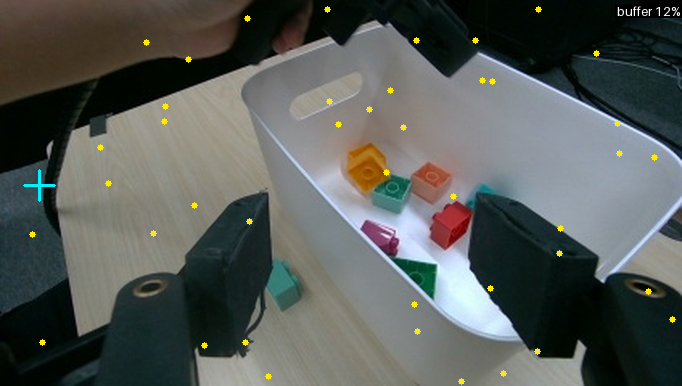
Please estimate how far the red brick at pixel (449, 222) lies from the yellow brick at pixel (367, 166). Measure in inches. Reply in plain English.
In the real scene, the red brick at pixel (449, 222) and the yellow brick at pixel (367, 166) are separated by 4.2 inches, point to point.
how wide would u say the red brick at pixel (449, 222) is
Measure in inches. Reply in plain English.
The estimated width of the red brick at pixel (449, 222) is 1.7 inches.
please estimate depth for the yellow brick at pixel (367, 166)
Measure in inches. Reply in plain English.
The yellow brick at pixel (367, 166) has a depth from the camera of 14.6 inches.
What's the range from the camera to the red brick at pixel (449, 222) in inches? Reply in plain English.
The red brick at pixel (449, 222) appears at a camera distance of 12.1 inches.
